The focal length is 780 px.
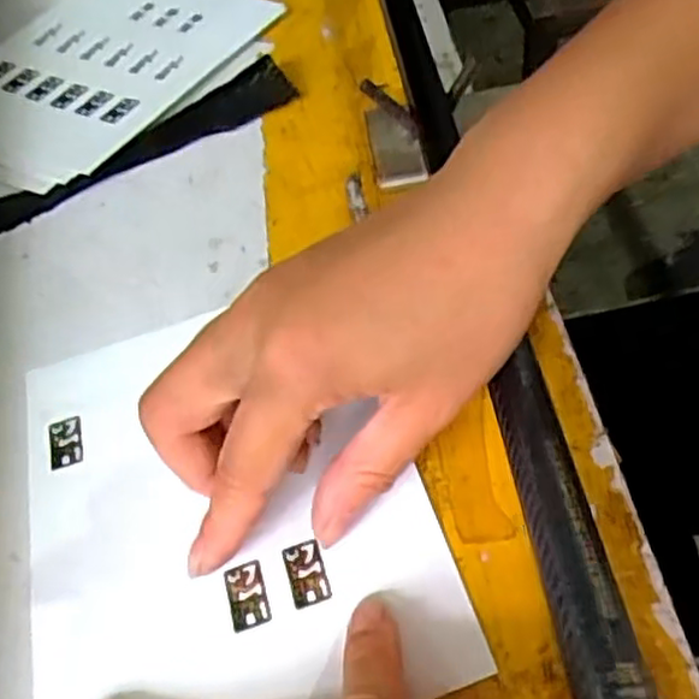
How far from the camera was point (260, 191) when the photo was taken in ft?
1.182

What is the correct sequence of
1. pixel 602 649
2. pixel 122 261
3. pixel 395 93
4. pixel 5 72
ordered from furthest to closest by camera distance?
pixel 5 72 > pixel 395 93 > pixel 122 261 > pixel 602 649

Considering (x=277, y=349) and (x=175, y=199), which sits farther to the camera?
(x=175, y=199)

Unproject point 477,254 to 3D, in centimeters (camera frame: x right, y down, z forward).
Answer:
(3.6, -2.7, 21.5)

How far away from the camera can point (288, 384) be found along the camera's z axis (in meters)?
0.207

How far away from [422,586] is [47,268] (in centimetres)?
21.6

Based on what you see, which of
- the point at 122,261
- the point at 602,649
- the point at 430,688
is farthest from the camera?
the point at 122,261

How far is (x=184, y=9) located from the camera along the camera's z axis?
0.454m

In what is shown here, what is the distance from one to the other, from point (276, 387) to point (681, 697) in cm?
13.8

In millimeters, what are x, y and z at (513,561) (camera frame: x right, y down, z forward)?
(51, 65, 243)

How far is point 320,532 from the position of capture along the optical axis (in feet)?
0.803

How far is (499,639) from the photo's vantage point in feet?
0.756

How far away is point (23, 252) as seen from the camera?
0.355m

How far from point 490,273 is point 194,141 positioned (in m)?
0.217

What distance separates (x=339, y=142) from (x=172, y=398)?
18.3 cm

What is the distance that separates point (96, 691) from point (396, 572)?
0.093 meters

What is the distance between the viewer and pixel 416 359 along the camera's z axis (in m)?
0.216

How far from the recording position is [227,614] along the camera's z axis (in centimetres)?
24.6

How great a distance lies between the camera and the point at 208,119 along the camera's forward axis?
386 millimetres

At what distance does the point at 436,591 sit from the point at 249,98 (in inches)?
10.25

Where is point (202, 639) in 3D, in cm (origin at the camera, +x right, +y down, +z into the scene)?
(-4.3, 8.6, 24.3)

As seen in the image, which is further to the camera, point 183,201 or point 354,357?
point 183,201

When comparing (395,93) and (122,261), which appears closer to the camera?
(122,261)
